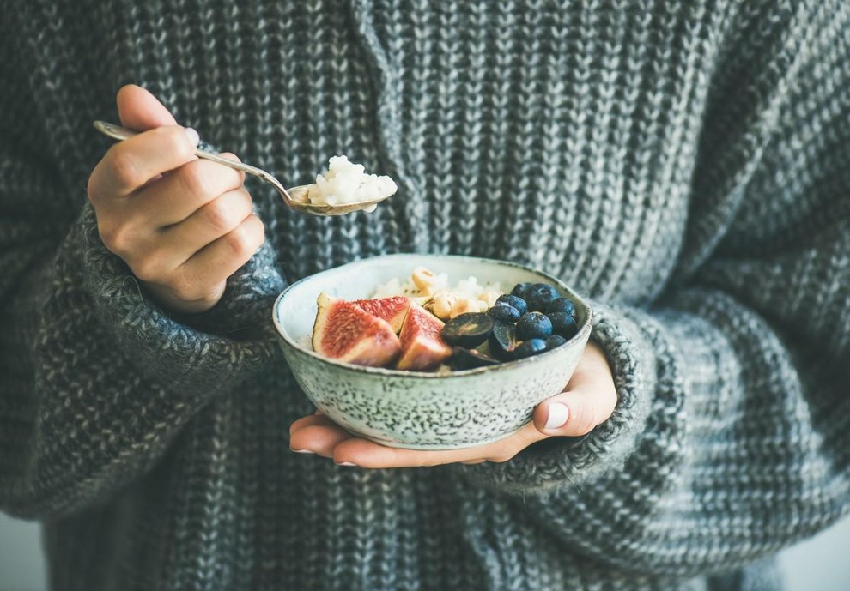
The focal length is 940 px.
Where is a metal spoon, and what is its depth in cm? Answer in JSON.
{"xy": [288, 195], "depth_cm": 46.8}
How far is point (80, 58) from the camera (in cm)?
57.2
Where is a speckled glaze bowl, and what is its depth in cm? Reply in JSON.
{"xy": [422, 391], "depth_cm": 40.3}
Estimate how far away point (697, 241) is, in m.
0.640
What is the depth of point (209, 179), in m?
0.412
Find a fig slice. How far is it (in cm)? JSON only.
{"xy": [353, 334], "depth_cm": 43.5}
